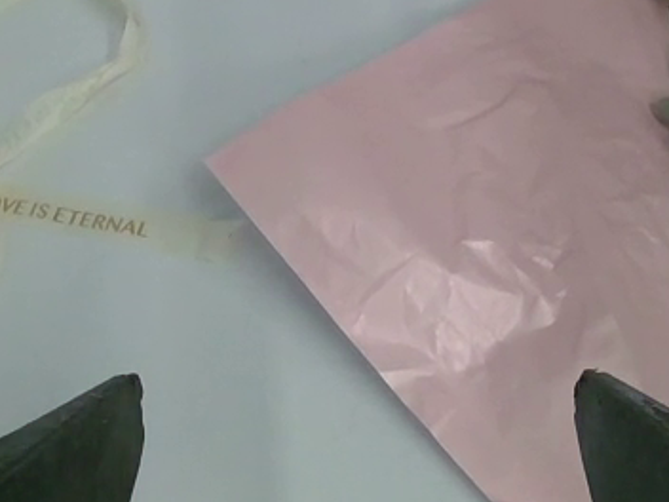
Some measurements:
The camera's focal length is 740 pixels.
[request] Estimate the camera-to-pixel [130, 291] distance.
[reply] 16.3 in
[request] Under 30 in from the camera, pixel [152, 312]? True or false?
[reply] true
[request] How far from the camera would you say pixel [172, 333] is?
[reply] 15.7 in
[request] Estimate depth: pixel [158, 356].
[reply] 15.5 in
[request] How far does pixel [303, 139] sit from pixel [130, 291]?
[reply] 5.0 in
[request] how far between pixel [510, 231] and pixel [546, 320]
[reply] 2.0 in
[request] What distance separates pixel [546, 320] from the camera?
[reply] 14.6 in
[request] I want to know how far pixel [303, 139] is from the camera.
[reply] 15.4 in
